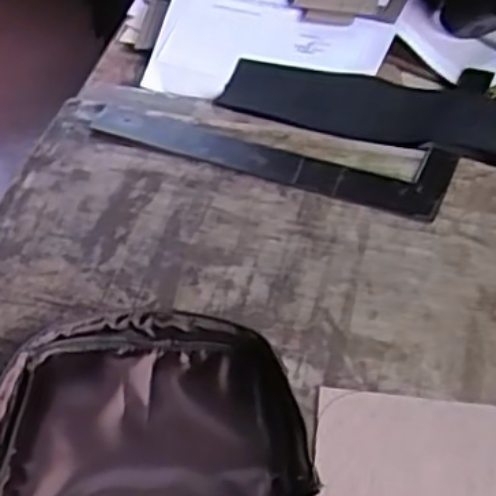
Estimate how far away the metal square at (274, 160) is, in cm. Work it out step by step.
Opposite edges: (88, 127), (447, 188)
Physical size ~ 32.4 cm
Size in pixels = sqrt((447 - 88)**2 + (188 - 127)**2) = 364 px
Focal length ~ 770 px
Depth = focal length * physical size / size in pixels = 770 * 32.4 / 364 = 68.5 cm
